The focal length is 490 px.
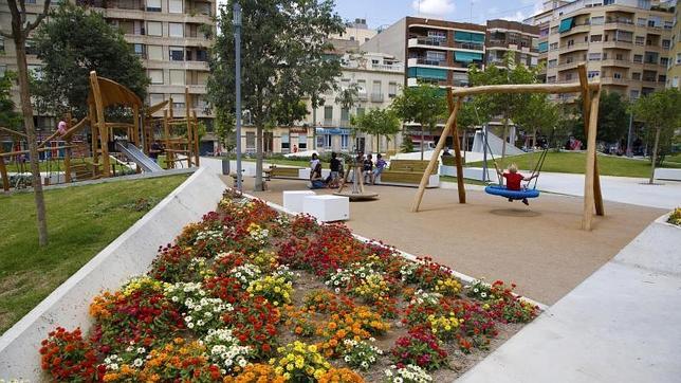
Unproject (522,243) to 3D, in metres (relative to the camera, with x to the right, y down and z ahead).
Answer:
(3.54, 1.01, 9.52)

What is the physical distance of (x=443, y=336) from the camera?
5.09 meters

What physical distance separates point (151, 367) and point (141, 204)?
17.7ft

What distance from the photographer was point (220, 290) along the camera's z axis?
5598 mm

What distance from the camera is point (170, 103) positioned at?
17.1 metres

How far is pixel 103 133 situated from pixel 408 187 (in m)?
12.6

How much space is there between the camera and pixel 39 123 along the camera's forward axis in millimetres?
46969

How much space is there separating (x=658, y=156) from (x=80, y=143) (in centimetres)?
3384

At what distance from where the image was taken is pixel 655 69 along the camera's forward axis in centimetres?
6906

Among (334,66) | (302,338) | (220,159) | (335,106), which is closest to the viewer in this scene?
(302,338)

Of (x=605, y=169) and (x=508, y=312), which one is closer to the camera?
(x=508, y=312)

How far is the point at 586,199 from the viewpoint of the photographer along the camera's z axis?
11.1 metres

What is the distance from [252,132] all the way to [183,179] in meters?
47.2

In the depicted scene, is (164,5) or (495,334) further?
(164,5)

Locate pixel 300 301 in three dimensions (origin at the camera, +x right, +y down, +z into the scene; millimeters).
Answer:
(-485, 1339, 6008)

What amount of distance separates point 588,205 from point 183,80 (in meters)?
50.1

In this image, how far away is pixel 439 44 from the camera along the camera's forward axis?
66.8 m

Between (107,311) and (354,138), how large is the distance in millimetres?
54770

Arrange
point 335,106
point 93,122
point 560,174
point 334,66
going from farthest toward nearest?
1. point 335,106
2. point 560,174
3. point 334,66
4. point 93,122

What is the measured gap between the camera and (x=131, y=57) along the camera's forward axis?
3934 cm

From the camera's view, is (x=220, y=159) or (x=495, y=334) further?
(x=220, y=159)

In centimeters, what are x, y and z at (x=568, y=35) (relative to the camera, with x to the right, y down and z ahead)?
(3355, -2296, 7231)

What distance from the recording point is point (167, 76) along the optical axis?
5309 centimetres
